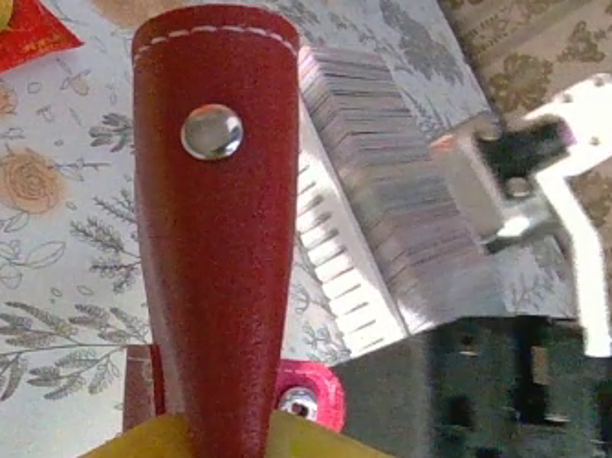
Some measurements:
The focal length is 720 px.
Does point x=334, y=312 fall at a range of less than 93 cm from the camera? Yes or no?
Yes
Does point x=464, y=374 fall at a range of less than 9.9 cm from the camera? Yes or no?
No
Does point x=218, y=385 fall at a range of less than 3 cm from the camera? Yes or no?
No
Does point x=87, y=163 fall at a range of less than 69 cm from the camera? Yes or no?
Yes
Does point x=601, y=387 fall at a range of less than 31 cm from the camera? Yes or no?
Yes
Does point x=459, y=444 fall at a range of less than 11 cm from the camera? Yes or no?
No
